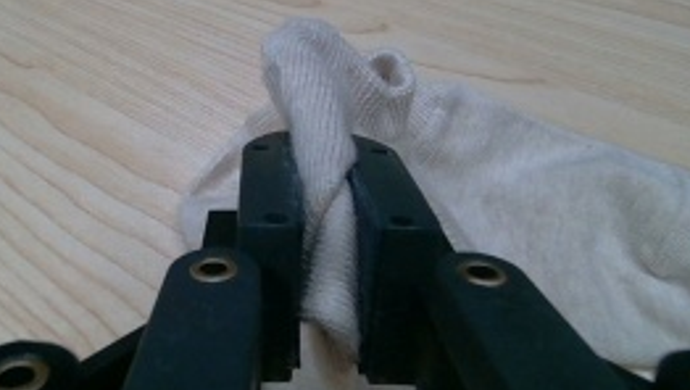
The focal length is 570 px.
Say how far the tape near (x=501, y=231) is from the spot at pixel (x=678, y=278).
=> not in view
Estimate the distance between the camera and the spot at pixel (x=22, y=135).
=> 8.1 inches
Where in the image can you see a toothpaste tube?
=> no toothpaste tube in view
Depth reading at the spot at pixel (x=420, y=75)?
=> 8.8 inches
